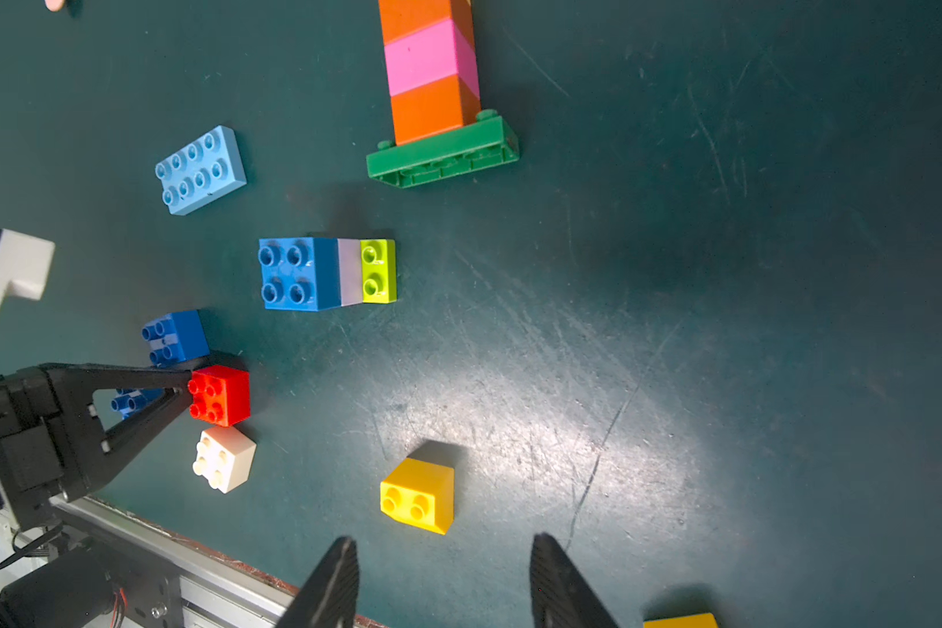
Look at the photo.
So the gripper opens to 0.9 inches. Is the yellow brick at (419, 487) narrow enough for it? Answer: No
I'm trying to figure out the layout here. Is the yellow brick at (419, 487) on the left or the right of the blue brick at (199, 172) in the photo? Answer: right
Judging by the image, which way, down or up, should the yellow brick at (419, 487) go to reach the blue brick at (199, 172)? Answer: up
